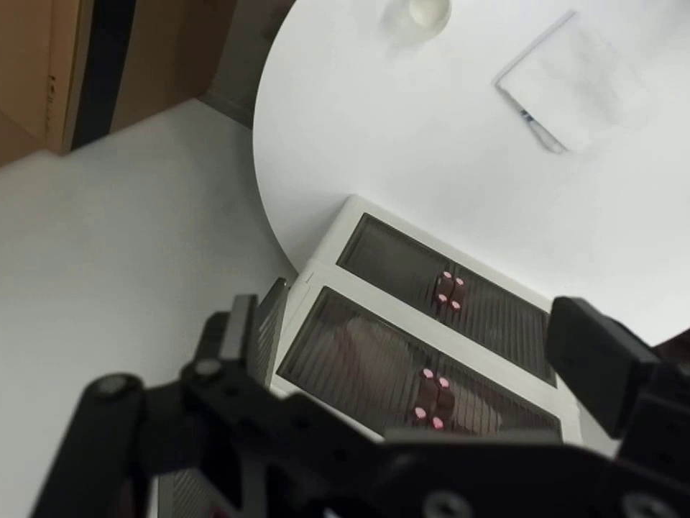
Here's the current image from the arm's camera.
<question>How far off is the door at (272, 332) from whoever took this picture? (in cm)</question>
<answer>67.2 cm</answer>
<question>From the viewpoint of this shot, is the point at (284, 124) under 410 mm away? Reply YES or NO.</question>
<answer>NO</answer>
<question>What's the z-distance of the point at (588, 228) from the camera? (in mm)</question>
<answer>939 mm</answer>
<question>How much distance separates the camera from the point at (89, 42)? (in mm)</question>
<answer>1095 mm</answer>
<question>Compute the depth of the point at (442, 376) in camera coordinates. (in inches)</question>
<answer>29.6 in</answer>
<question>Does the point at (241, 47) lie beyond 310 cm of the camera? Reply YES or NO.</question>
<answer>NO</answer>
